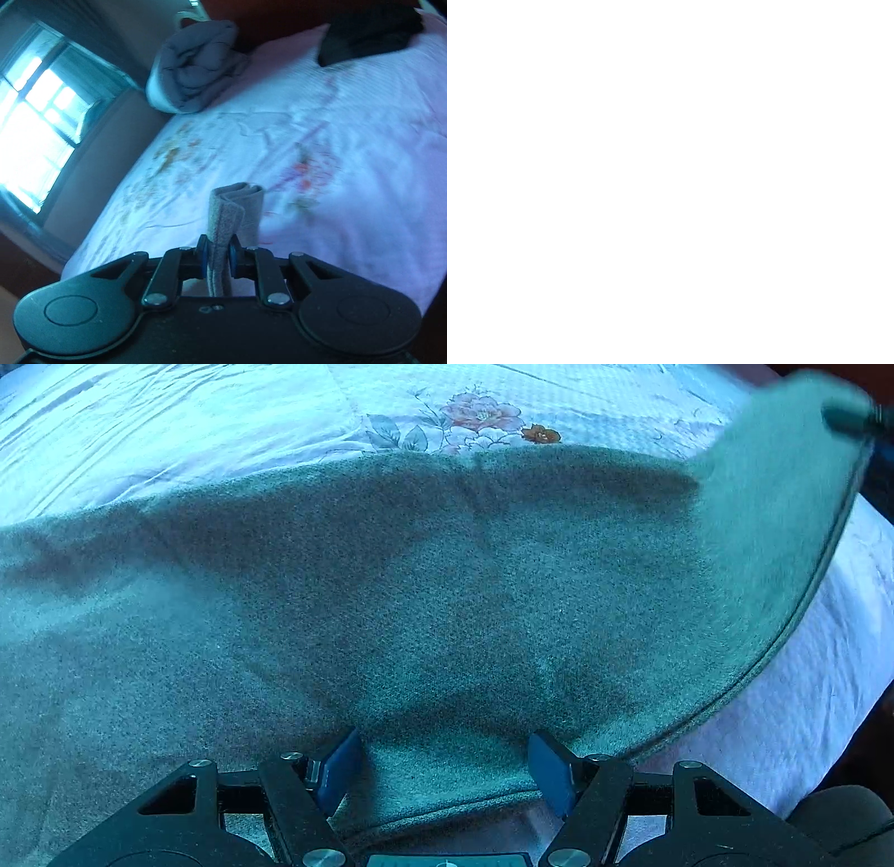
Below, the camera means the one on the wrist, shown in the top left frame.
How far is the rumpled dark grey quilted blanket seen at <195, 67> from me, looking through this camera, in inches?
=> That's 30.3 inches.
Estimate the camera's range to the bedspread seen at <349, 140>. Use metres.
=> Somewhere near 0.242 metres.
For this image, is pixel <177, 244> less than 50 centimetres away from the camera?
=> yes
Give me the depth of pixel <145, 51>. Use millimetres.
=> Around 1400 millimetres.
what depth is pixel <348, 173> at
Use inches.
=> The depth is 8.5 inches.
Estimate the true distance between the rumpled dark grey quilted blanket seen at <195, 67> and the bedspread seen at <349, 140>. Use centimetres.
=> I'd say 74.5 centimetres.
